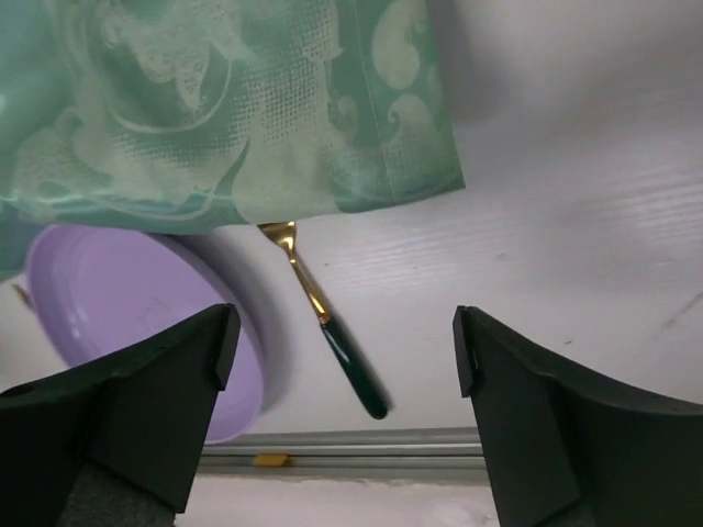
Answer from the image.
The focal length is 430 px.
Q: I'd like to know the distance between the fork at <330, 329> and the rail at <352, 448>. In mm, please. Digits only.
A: 123
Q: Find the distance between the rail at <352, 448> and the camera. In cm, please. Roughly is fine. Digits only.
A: 34
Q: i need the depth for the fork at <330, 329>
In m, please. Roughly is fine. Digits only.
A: 0.27
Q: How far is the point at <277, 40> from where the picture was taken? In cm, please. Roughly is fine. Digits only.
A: 19
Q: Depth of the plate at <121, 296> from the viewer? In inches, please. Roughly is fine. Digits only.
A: 13
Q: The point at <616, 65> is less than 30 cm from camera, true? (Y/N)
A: Y
